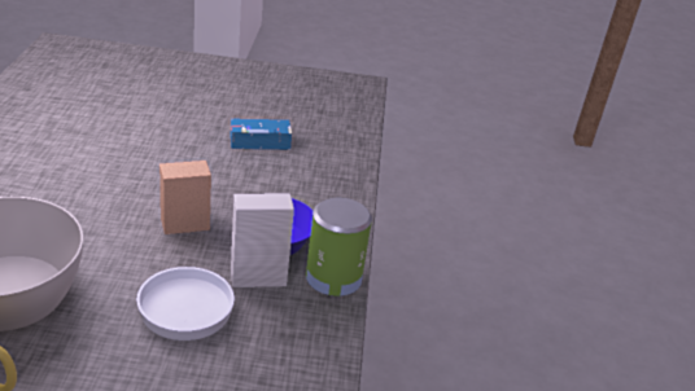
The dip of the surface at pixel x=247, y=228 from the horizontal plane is 90 degrees.
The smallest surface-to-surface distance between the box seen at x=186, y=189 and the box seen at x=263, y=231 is 9.4 cm.
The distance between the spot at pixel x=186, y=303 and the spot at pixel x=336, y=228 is 20.9 cm.
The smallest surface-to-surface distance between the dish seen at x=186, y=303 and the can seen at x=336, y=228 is 10.5 cm.
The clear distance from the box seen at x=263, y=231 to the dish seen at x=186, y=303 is 1.2 cm.
